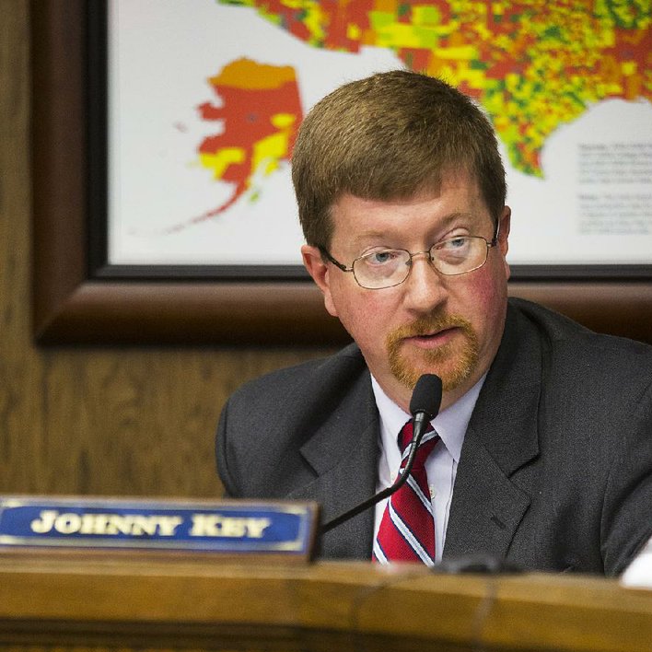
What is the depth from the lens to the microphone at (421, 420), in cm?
493.7
